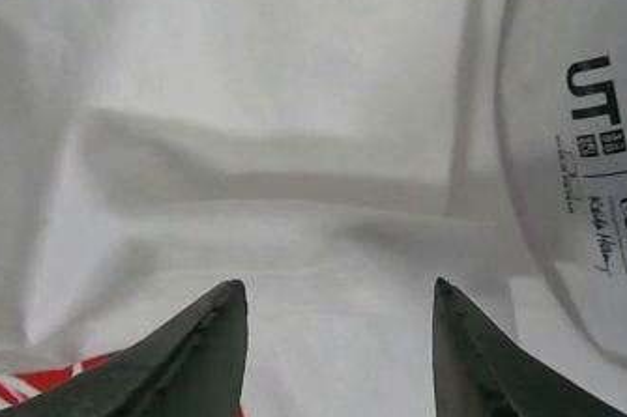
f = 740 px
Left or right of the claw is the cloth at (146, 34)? Easy: left.
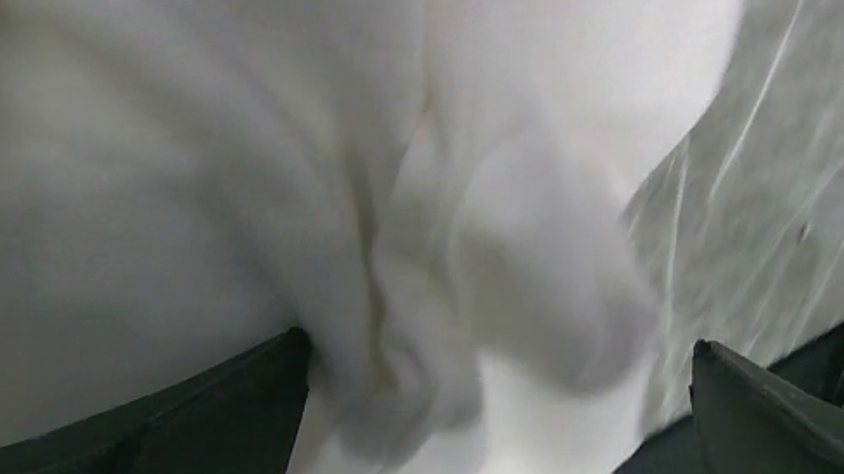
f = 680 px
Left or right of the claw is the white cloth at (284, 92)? Easy: left.
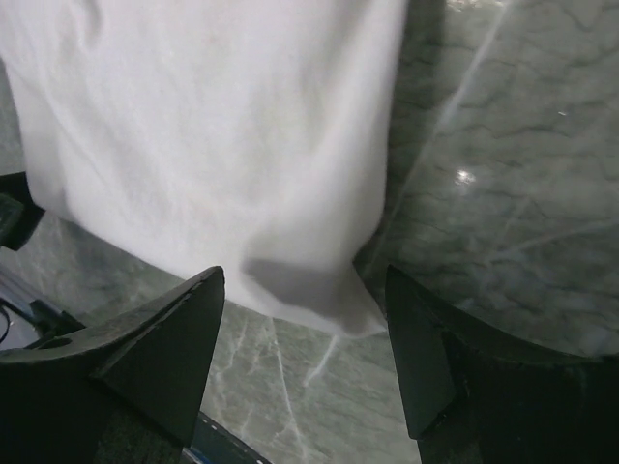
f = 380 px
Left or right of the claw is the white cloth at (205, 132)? Easy: left.
